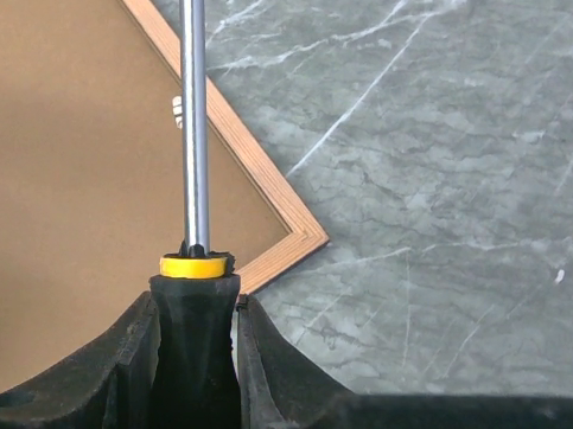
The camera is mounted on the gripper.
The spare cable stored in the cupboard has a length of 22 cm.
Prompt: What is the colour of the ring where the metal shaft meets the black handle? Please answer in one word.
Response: Yellow

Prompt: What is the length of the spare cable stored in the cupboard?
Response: The spare cable stored in the cupboard is 22 cm long.

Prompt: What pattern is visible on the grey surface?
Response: The grey surface has a marble-like pattern with pale veins.

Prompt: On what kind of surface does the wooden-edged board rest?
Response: It rests on a grey surface with a marbled appearance.

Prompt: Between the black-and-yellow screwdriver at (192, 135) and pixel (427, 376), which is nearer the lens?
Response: the black-and-yellow screwdriver at (192, 135)

